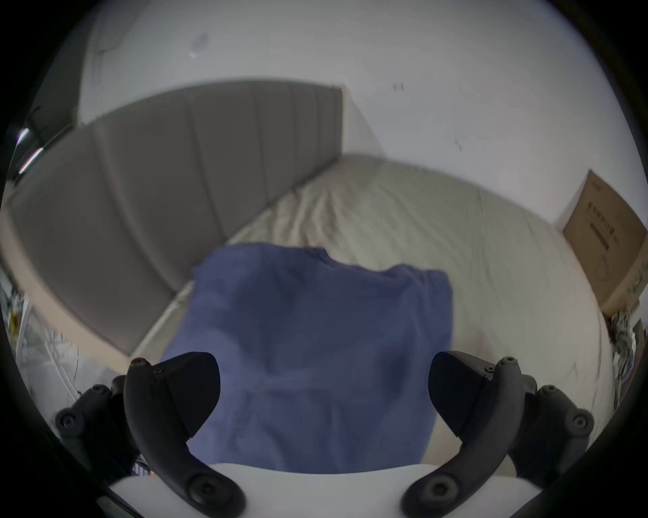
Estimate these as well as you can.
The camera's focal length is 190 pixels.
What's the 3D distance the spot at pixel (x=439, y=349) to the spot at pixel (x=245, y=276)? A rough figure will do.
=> 0.31 meters
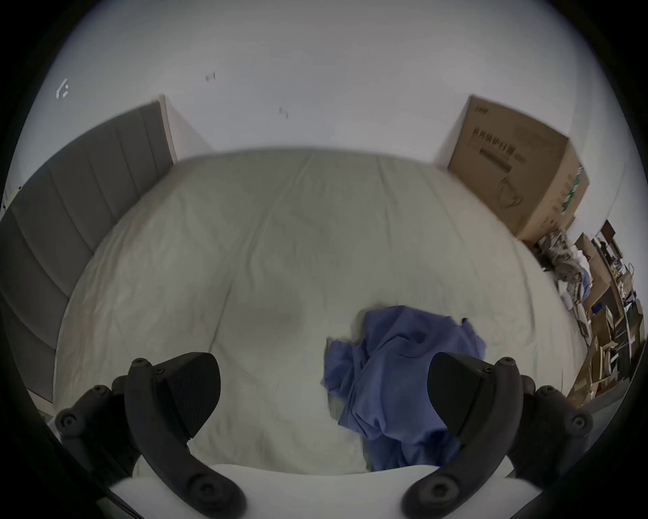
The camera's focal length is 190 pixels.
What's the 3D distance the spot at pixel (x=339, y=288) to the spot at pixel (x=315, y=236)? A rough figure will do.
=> 0.12 meters
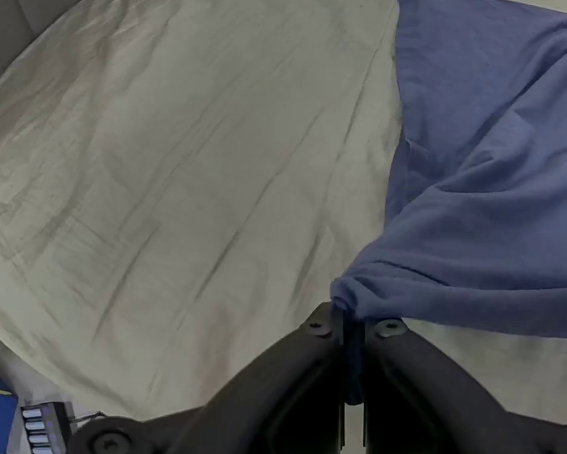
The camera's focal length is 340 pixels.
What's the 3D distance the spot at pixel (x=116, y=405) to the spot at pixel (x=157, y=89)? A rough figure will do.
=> 0.27 meters
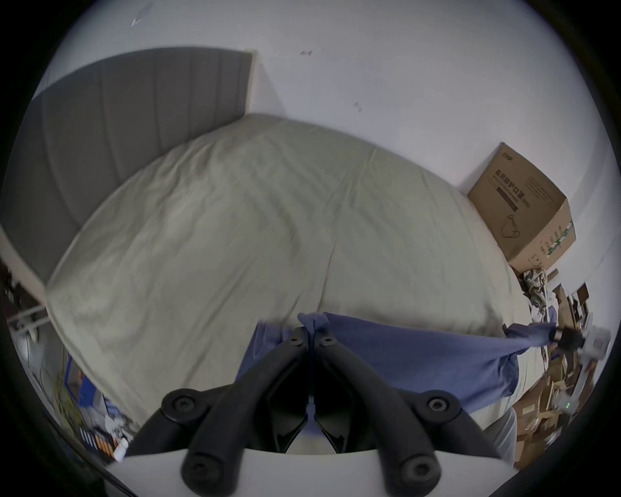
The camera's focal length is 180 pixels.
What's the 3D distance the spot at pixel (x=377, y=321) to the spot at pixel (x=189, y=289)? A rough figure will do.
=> 0.26 meters
